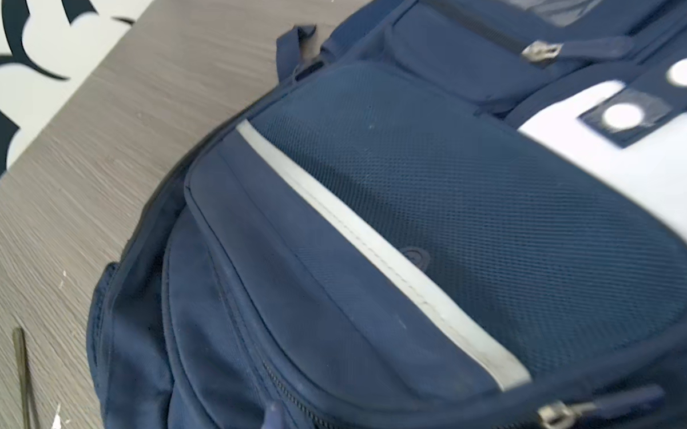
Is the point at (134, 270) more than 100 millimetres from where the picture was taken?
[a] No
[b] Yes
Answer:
b
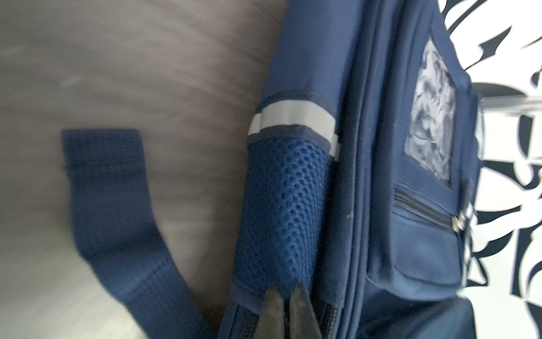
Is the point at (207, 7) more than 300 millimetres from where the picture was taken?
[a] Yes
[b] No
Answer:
b
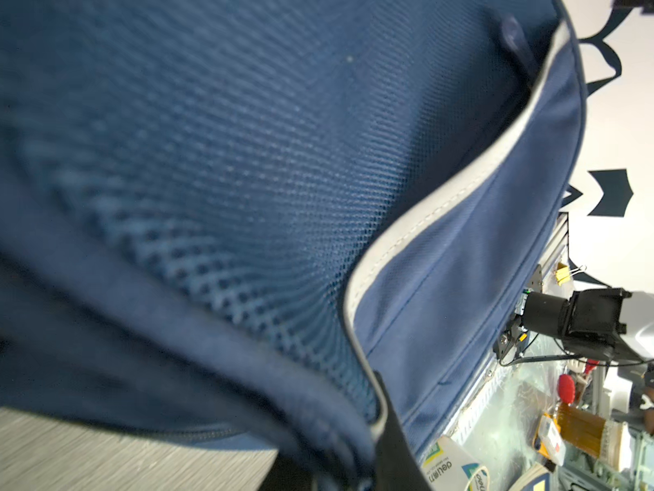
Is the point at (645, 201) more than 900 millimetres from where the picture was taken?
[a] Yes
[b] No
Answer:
b
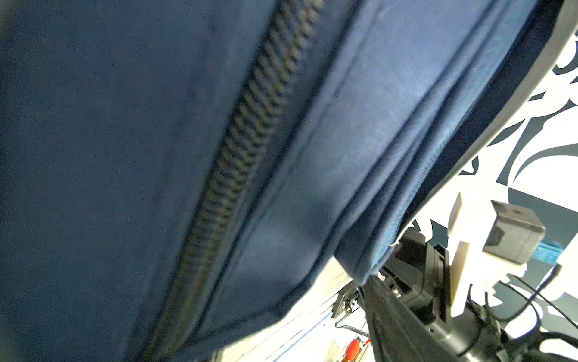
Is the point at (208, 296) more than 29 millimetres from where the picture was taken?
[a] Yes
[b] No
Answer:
a
